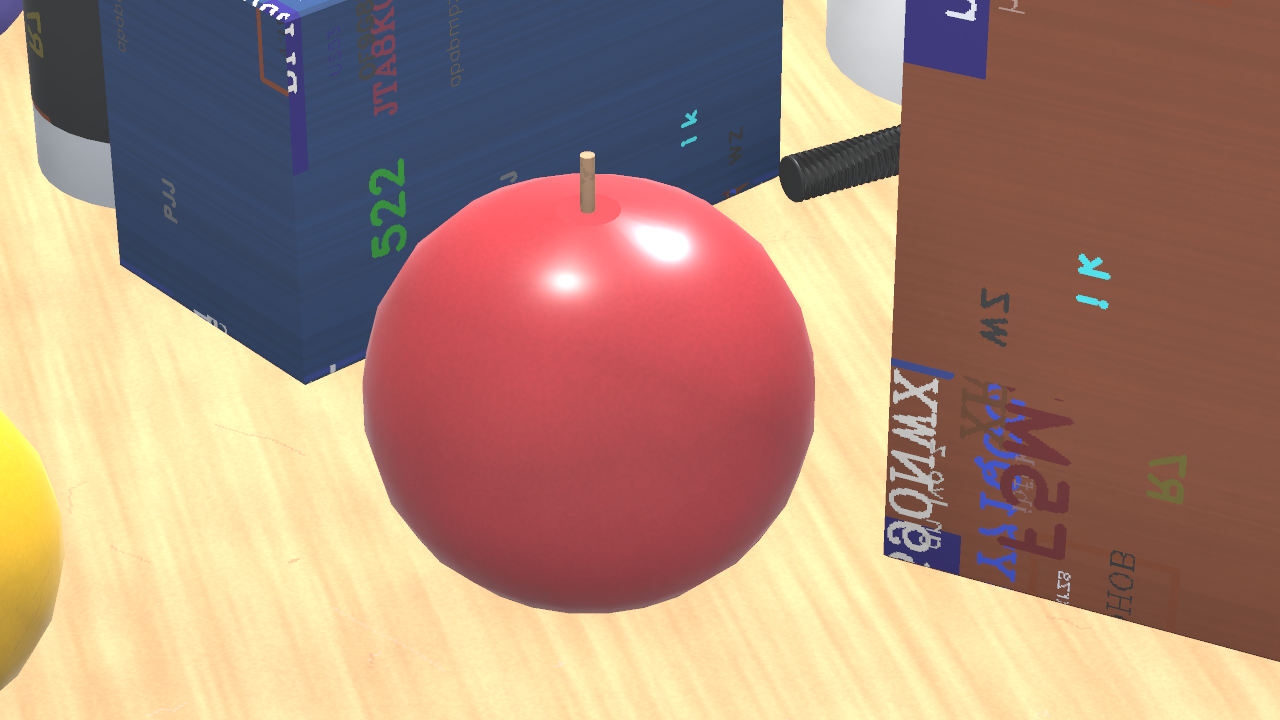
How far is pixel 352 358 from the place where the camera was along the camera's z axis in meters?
0.713

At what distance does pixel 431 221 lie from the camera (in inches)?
28.06

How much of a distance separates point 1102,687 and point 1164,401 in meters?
0.049

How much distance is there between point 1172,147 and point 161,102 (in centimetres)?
20.9

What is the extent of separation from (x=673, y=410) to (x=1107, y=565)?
85 millimetres

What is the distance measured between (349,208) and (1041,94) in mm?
152

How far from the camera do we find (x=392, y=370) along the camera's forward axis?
0.620 metres

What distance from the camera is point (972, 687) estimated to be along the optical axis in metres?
0.628

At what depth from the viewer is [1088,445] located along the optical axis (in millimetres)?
629

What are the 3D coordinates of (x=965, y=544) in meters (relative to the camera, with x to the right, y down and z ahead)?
(0.056, 0.032, 0.651)

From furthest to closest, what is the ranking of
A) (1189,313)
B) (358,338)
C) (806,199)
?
(806,199) → (358,338) → (1189,313)

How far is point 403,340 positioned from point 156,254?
0.418ft

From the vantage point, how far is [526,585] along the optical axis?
62.2 cm

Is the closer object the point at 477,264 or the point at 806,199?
the point at 477,264

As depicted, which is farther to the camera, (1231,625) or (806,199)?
(806,199)

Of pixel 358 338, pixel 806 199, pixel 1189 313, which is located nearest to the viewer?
pixel 1189 313

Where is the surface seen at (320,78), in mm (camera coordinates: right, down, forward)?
(-57, -50, 679)

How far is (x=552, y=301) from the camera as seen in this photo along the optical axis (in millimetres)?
607

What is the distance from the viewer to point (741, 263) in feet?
2.041

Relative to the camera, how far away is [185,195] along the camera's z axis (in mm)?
716

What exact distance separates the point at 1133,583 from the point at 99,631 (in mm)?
175

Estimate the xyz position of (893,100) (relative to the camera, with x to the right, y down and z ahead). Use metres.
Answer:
(0.054, -0.055, 0.805)

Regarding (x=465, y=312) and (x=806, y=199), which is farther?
(x=806, y=199)
